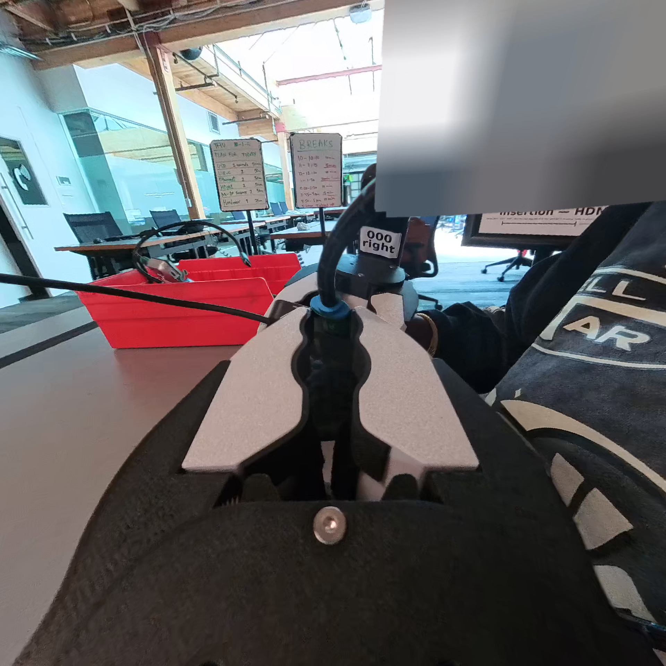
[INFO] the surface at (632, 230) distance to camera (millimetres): 187
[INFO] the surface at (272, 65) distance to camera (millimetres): 4787
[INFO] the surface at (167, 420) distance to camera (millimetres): 73
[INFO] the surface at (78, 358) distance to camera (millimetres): 419
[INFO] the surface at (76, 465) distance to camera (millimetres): 230
